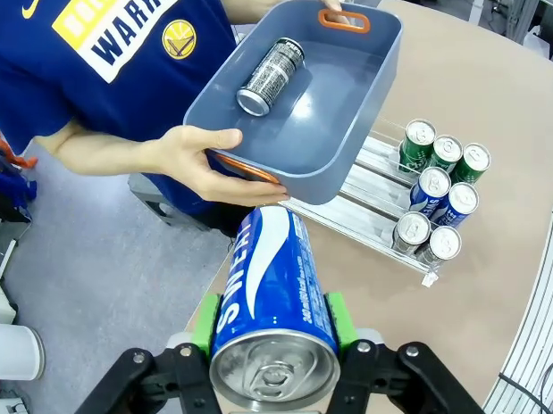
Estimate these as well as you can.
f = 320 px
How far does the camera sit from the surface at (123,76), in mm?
393
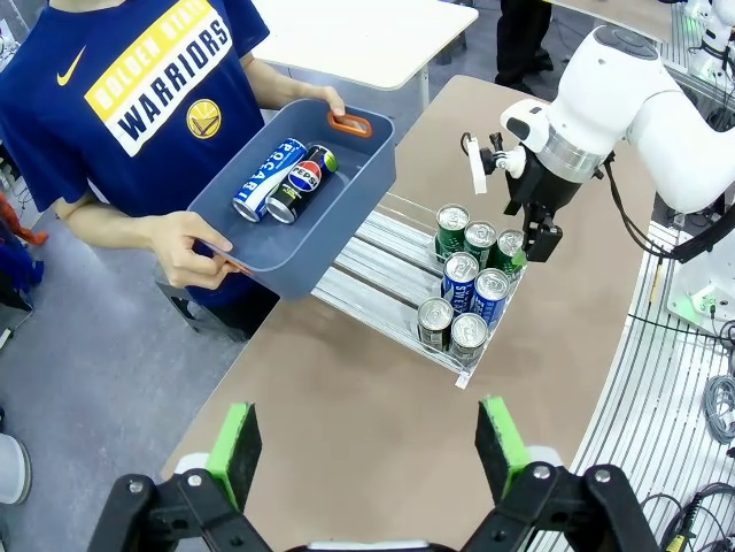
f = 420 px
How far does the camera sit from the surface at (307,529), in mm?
577
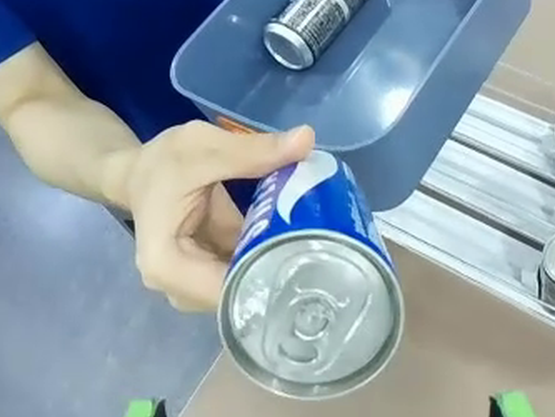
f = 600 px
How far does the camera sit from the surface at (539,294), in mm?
545
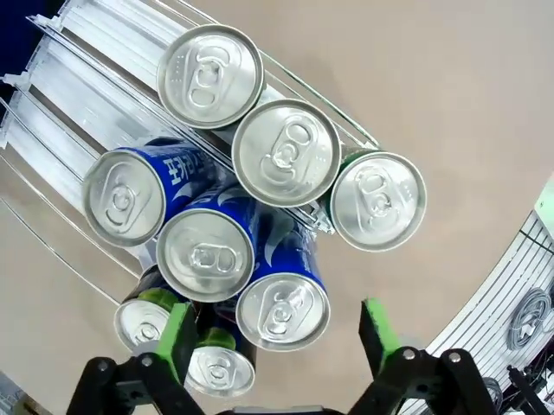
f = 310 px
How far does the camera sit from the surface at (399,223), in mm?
156
